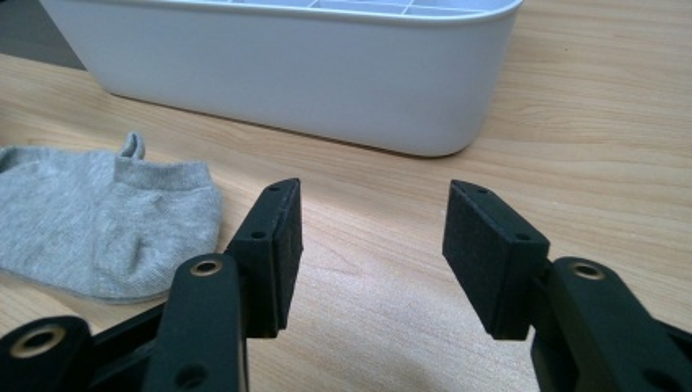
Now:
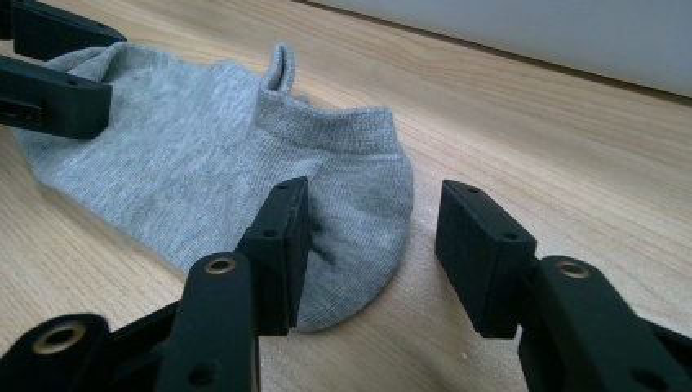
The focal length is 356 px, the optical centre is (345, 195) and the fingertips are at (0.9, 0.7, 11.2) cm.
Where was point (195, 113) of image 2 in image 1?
[76, 187]
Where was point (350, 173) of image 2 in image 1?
[180, 202]
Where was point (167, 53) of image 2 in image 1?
[48, 147]
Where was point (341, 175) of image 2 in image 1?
[175, 204]
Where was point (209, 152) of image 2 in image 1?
[86, 209]
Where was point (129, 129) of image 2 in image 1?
[16, 200]
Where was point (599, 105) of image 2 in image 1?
[346, 159]
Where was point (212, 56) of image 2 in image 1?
[92, 147]
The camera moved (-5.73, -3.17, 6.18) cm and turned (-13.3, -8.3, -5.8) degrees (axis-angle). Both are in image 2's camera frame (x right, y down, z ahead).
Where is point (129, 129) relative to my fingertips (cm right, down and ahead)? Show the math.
Same point in image 1: (16, 200)
Lens distortion: small
Corrected for the turn = (16, 200) rotated by (13.3, 8.3, 5.8) degrees = (97, 92)
Parallax in y = 92 − 129 = -37 px
Pixels from centre = 92 − 195 = -103 px
Depth = (focal length × move down − pixels from centre × move ahead) ÷ parallax = (356 × (-3.17) − (-103) × 6.18) ÷ (-37) = (-1128.52 − (-636.54)) ÷ (-37) = -491.98 ÷ (-37) = 13.3 cm
Right of the camera = (x − centre x) × depth ÷ focal length = (129 − 345) × 13.3 ÷ 356 = -8.1 cm
Down from the camera = (y − centre y) × depth ÷ focal length = (129 − 195) × 13.3 ÷ 356 = -2.5 cm
Offset = (right, down, depth) − fingertips = (-8.1, -2.5, 13.3) − (0.9, 0.7, 11.2) = (-9.0, -3.2, 2.1) cm
Between the fingers? no
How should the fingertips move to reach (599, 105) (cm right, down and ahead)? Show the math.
Same point in image 1: (346, 159)
Lens distortion: small
Corrected for the turn = (346, 159) rotated by (13.3, 8.3, 5.8) degrees = (408, 74)
Parallax in x = 408 − 599 = -191 px
Pixels from centre = 408 − 345 = 63 px
Depth = (focal length × move right − pixels from centre × move ahead) ÷ parallax = (356 × (-5.73) − 63 × 6.18) ÷ (-191) = (-2039.88 − 389.34) ÷ (-191) = -2429.22 ÷ (-191) = 12.7 cm
Right of the camera ≈ 9.2 cm
Down from the camera ≈ -3.3 cm
Offset = (right, down, depth) − fingertips = (9.2, -3.3, 12.7) − (0.9, 0.7, 11.2) = (8.3, -4.0, 1.5) cm
Between the fingers? no
